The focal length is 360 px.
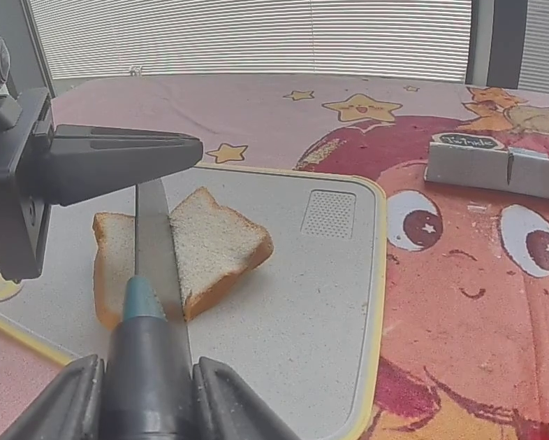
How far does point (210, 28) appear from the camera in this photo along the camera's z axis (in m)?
0.92

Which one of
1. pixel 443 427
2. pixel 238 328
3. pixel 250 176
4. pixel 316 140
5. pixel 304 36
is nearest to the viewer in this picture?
pixel 443 427

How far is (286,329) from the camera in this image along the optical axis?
0.18 metres

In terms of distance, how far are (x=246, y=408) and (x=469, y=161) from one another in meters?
0.25

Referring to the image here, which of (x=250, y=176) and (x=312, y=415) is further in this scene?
(x=250, y=176)

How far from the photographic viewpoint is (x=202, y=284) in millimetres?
176

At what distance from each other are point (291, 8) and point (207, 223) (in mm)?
835

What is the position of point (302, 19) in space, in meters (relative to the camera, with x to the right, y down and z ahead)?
(0.093, -0.494, 0.854)

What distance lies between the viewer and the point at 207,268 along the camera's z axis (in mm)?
181

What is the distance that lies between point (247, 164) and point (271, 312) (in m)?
0.16

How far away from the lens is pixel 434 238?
0.23 m

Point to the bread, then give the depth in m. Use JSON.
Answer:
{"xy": [216, 250], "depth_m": 0.189}

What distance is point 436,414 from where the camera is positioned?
0.479ft

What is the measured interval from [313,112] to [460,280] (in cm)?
24.6

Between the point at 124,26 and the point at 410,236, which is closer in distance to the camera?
the point at 410,236

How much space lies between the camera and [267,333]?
6.83 inches

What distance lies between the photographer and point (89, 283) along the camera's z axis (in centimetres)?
19.2

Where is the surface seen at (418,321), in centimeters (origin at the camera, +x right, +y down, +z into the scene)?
(7.3, 5.0, 18.4)
